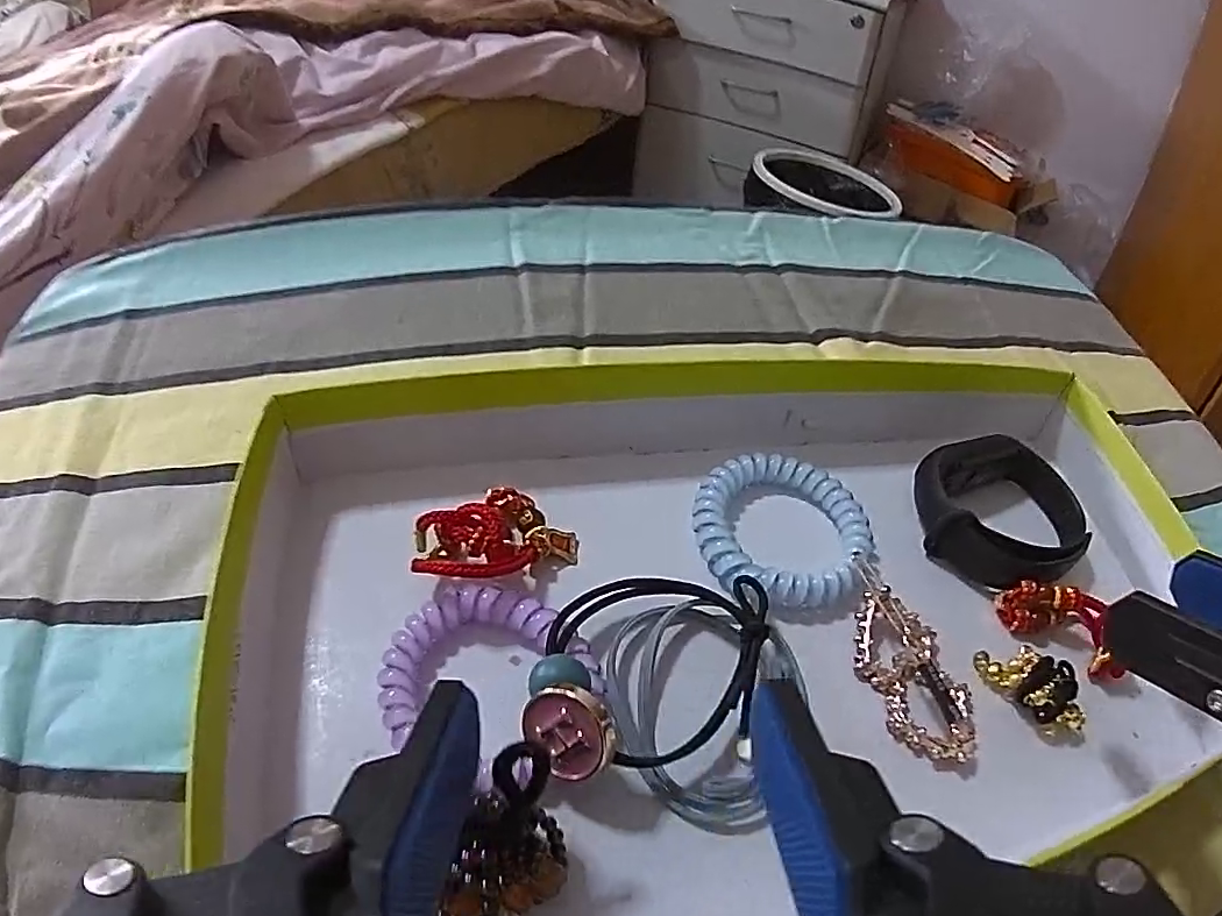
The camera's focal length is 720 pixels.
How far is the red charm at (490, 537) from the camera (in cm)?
17.8
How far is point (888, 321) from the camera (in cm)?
29.3
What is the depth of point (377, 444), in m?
0.197
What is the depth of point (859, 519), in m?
0.201
